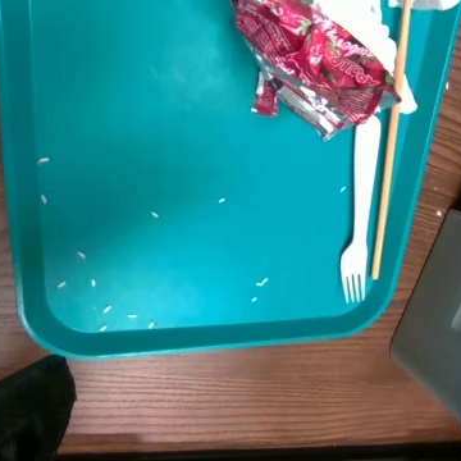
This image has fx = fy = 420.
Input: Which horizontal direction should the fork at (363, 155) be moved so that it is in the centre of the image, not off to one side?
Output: left
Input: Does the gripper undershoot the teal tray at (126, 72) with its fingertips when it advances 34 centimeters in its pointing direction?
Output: no
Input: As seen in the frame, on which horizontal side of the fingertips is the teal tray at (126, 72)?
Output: left
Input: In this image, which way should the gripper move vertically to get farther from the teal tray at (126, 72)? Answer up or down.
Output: down
